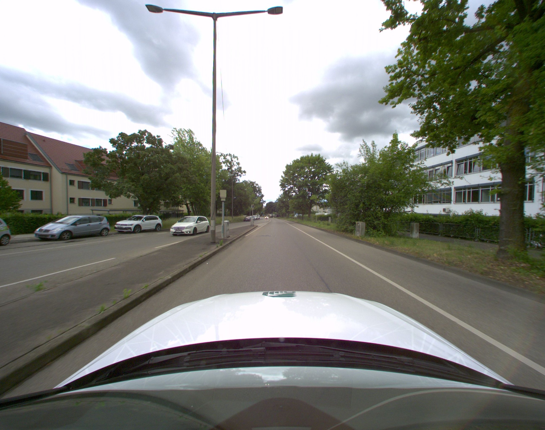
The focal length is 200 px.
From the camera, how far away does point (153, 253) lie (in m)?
7.66

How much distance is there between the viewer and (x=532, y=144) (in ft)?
14.3

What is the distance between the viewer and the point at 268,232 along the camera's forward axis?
17.2 meters

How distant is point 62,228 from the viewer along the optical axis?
1307 centimetres

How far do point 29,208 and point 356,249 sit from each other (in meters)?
43.5

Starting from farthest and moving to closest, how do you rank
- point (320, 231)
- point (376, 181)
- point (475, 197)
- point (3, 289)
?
point (475, 197) > point (320, 231) > point (376, 181) > point (3, 289)

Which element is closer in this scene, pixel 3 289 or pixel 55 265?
pixel 3 289

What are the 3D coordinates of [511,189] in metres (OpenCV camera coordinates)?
(6.44, -0.65, 5.59)

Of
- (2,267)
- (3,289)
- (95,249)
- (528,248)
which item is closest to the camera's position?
(3,289)

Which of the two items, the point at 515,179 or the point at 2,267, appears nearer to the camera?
the point at 515,179

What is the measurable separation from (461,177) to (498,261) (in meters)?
8.12

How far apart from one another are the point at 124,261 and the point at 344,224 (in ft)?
42.0

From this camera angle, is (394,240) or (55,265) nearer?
(55,265)

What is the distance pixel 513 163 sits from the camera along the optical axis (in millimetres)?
5561

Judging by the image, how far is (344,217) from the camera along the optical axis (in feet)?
48.3

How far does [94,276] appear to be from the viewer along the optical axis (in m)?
4.72

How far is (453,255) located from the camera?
6352mm

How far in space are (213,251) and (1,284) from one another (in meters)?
5.07

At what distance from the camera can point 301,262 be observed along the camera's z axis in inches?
256

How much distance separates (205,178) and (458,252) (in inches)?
1538

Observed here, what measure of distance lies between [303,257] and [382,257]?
9.32ft

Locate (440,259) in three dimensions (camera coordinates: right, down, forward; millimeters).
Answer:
(4884, 1355, 6067)

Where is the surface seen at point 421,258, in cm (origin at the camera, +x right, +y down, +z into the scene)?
(467, 142, 657)
